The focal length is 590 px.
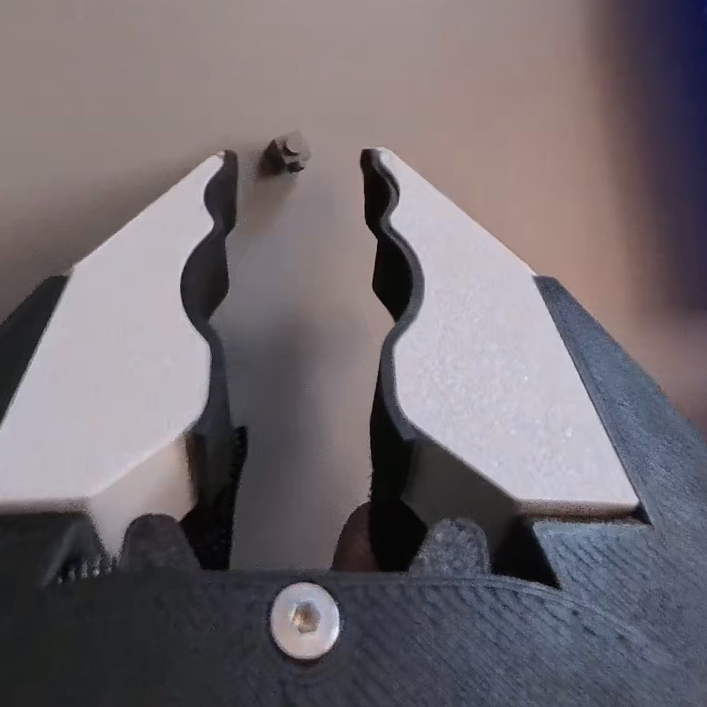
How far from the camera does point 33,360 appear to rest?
0.256ft

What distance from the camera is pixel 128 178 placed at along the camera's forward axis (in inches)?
5.54

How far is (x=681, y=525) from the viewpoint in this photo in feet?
0.236

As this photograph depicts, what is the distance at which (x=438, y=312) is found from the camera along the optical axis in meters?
0.091

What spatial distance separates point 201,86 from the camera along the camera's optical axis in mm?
147

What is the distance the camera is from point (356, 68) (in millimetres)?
162

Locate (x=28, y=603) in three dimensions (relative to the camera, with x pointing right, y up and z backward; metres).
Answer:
(-0.029, -0.021, -0.056)

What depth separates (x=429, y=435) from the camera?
7.5 centimetres

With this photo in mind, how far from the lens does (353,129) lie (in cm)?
16.2

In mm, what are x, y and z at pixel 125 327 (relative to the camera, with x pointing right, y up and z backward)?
(-33, 4, -83)

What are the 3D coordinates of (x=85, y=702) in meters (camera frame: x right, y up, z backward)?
(-0.021, -0.026, -0.052)

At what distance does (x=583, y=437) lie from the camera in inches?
3.08
